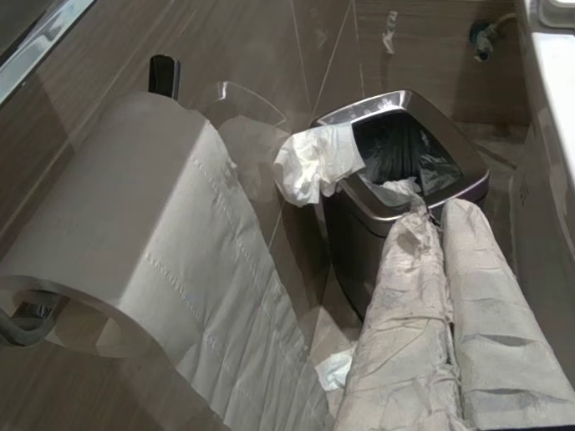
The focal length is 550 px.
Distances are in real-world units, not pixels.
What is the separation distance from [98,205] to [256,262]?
108mm

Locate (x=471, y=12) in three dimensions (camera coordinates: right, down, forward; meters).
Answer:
(0.332, -0.368, 0.956)

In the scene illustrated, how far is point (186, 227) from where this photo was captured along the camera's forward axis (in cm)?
24.8

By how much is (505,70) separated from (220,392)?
0.929 m

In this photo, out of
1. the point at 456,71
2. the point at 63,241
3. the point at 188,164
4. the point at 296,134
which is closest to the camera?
the point at 63,241

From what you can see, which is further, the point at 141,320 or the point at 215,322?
the point at 215,322

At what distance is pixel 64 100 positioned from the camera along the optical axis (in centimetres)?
30.8

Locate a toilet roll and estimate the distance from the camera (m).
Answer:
(134, 210), 0.230 m

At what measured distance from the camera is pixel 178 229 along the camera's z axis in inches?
9.55

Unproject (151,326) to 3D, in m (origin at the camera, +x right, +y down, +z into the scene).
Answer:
(-0.052, 0.044, 0.222)

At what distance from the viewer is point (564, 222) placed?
46.0 cm

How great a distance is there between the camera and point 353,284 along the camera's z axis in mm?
760

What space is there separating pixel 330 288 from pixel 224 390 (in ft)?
1.921

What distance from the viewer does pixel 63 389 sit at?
0.332 meters

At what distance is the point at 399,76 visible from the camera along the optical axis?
1.085 metres

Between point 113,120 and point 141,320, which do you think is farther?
point 113,120

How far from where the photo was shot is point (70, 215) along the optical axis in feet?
0.734

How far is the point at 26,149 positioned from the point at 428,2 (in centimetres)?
84.9
